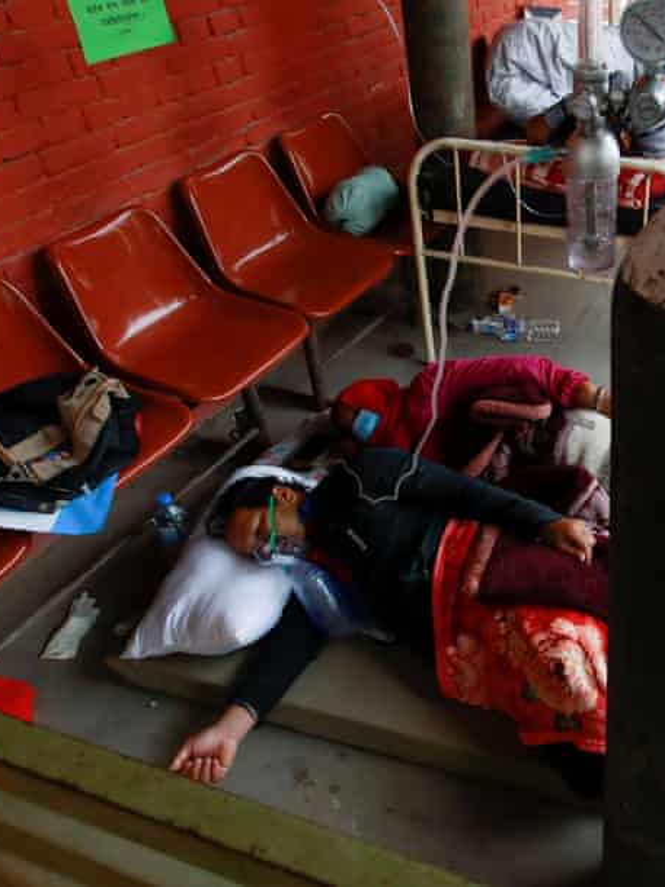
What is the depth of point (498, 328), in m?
3.482
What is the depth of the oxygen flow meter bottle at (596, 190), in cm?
172.2
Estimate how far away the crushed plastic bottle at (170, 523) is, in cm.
248.6
